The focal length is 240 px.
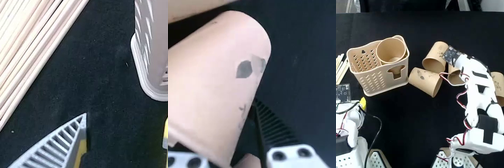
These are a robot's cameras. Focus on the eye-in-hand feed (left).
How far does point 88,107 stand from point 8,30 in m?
0.115

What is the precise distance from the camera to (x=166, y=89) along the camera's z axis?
0.604ft

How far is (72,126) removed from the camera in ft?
0.397

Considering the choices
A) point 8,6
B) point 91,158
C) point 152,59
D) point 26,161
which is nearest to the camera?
point 26,161

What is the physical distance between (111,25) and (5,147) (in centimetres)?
14.4

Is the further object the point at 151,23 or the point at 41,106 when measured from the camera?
the point at 41,106

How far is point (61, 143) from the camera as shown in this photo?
107mm

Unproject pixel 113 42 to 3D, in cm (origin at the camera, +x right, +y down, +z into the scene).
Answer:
(2.8, -3.9, 22.2)

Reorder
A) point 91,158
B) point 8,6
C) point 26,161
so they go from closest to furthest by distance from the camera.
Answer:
point 26,161
point 91,158
point 8,6

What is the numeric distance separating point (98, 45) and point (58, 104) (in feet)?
0.214

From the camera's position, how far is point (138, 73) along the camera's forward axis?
205 mm

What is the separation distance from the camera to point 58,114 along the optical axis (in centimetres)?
20.8

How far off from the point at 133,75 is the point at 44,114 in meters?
0.083

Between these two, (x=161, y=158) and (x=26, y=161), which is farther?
(x=161, y=158)

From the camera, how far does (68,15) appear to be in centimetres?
24.1

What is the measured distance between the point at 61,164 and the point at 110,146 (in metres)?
0.102

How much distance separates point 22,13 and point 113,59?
107 millimetres

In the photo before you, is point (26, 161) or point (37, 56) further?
point (37, 56)

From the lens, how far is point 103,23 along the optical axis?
9.10 inches

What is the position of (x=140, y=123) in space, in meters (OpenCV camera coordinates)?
(0.046, 0.032, 0.192)

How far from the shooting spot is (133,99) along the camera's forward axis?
0.200 m

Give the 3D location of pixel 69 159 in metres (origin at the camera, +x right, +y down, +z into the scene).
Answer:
(-0.006, 0.031, 0.099)

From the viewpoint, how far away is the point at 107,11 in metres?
0.235
